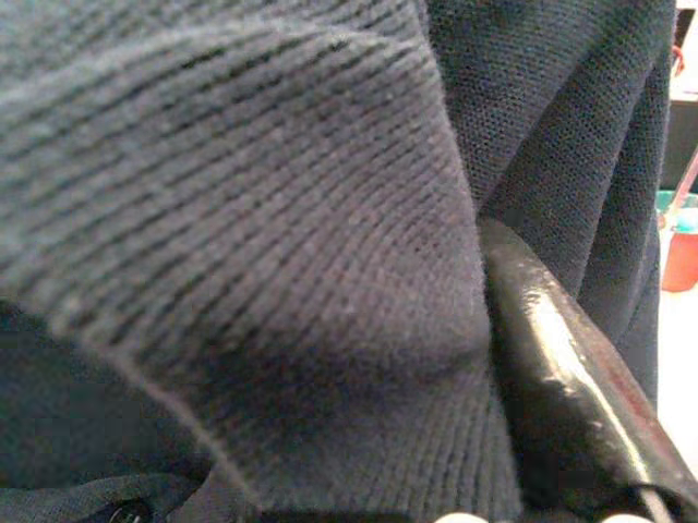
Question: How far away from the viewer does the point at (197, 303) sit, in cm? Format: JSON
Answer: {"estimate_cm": 6.1}

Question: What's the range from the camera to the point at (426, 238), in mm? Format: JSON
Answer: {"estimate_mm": 60}

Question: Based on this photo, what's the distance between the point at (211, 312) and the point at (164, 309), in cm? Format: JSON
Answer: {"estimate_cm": 0.7}

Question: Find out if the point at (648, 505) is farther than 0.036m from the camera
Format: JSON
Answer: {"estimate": true}

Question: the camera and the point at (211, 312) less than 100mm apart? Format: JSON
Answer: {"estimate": true}

